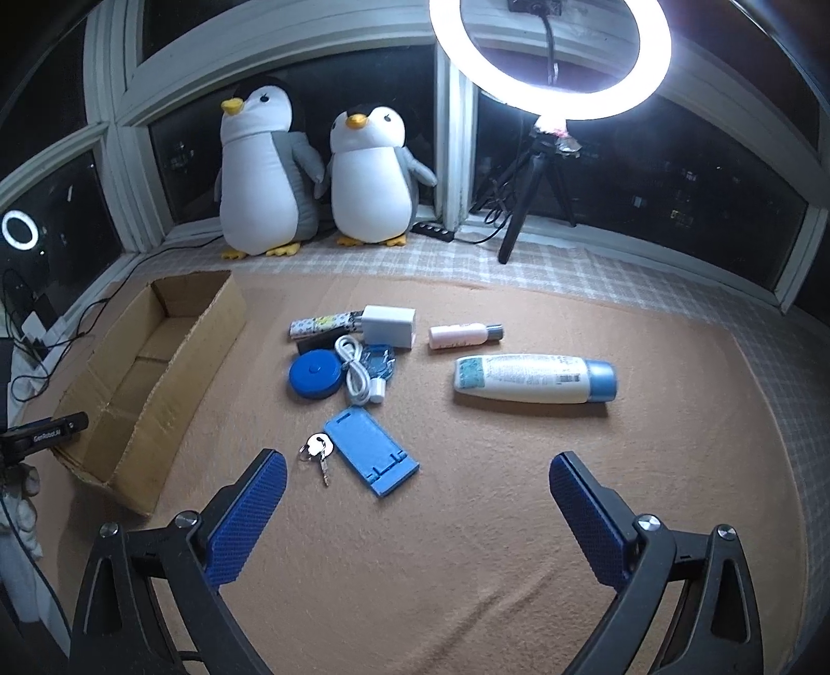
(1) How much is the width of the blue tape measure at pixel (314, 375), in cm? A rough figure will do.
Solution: Looks like 5 cm.
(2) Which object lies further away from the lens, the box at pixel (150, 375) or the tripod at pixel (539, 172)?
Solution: The tripod.
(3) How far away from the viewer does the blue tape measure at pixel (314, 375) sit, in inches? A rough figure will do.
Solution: Maybe 11 in.
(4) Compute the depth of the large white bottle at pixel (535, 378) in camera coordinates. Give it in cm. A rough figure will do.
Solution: Estimated at 25 cm.
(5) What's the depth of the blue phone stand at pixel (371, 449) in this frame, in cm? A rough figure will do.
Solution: It's roughly 23 cm from the lens.
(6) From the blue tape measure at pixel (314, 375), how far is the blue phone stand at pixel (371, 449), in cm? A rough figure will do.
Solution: Roughly 9 cm in a straight line.
